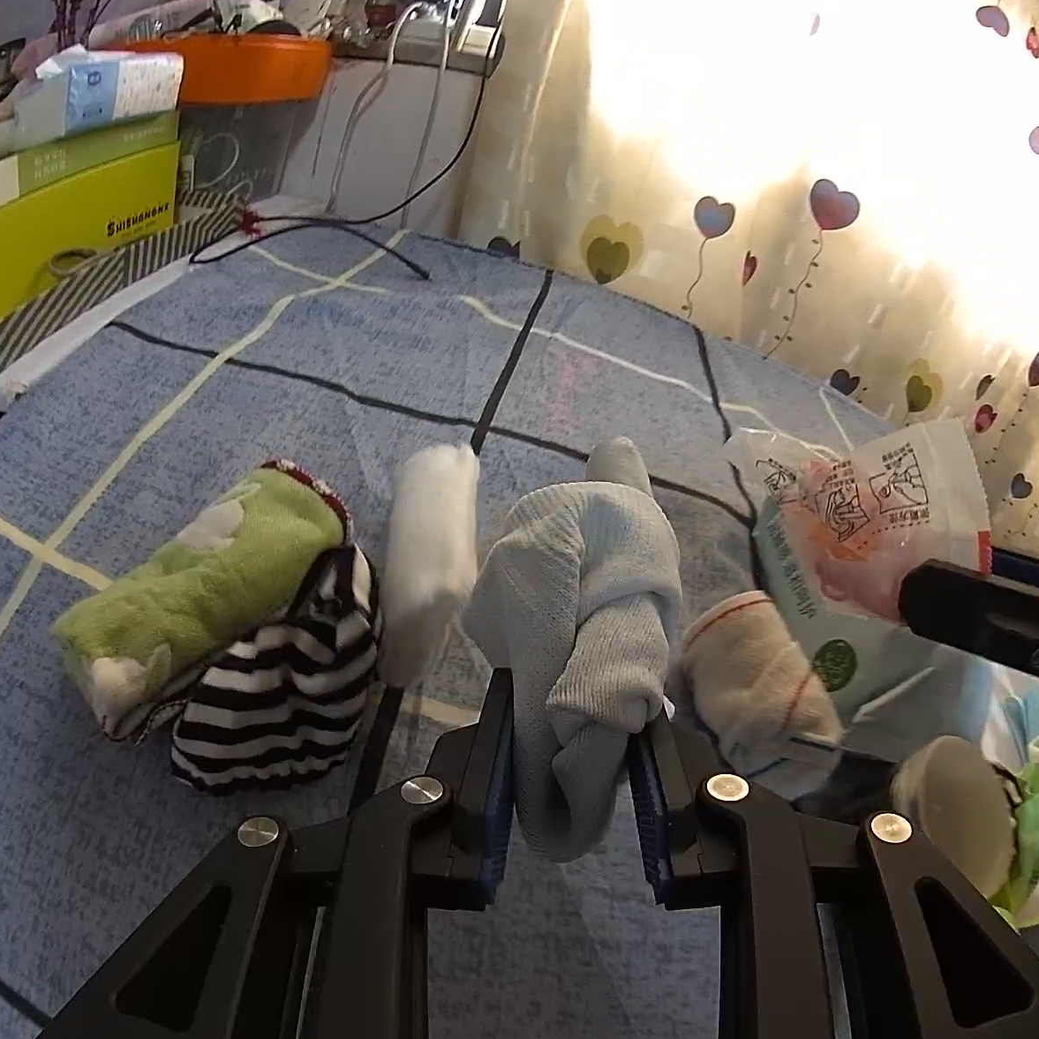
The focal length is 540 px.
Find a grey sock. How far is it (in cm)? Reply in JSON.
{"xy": [616, 463], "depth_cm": 13.9}
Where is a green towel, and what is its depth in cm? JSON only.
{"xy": [239, 562], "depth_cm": 14.4}
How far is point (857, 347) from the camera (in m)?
0.577
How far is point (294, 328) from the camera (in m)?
0.292
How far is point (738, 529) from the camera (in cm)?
29.6
